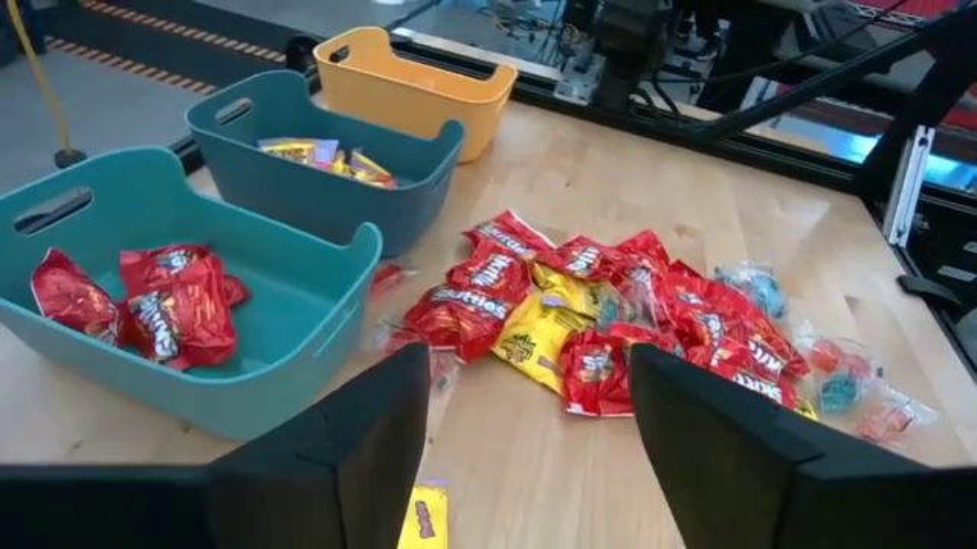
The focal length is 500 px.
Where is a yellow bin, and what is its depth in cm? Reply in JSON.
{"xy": [388, 90], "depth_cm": 49.6}
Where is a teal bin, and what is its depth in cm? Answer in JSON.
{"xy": [235, 397], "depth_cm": 22.9}
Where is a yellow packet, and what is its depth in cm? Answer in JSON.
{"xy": [541, 325], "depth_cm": 36.8}
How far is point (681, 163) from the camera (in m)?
0.648
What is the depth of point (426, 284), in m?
0.400
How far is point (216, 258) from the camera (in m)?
0.336
